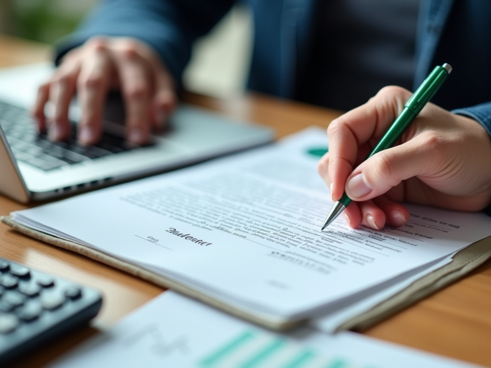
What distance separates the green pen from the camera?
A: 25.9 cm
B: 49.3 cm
B
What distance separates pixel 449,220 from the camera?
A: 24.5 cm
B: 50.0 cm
B
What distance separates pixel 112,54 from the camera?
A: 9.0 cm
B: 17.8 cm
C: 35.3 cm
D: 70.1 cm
D
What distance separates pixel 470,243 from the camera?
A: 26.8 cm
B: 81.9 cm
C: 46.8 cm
C
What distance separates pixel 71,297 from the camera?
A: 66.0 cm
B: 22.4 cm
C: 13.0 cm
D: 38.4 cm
D
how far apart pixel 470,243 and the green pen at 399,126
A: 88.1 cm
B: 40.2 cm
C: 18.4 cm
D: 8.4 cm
D
